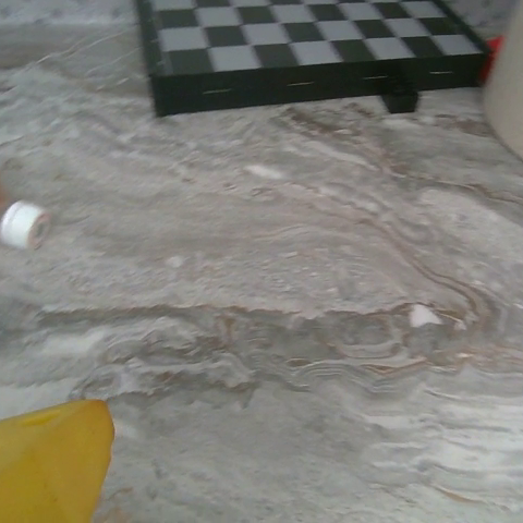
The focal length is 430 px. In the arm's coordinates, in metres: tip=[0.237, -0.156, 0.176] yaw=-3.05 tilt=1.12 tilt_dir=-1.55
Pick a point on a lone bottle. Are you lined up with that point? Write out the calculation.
Lone bottle: pixel (0, 223)
Where the gripper would land if it went straight down: (280, 522)
Gap right in the image ≈ -0.193 m
Gap up in the image ≈ 0.157 m
Image right, in the arm's axes = (cos(yaw), sin(yaw)) = (cos(-3.05), sin(-3.05)) = (-0.996, -0.091)
Image up, in the arm's axes = (-sin(yaw), cos(yaw)) = (0.091, -0.996)
Move = gap right * image right + gap up * image up = -0.193 * (-0.996, -0.091) + 0.157 * (0.091, -0.996) = (0.207, -0.139) m
Goal = tip + move = (0.237, -0.156) + (0.207, -0.139) = (0.444, -0.295) m
Length of the move = sqrt(0.207^2 + (-0.139)^2) = 0.249 m
Lined up (within 0.02 m)? 0.249 >= 0.02, so no
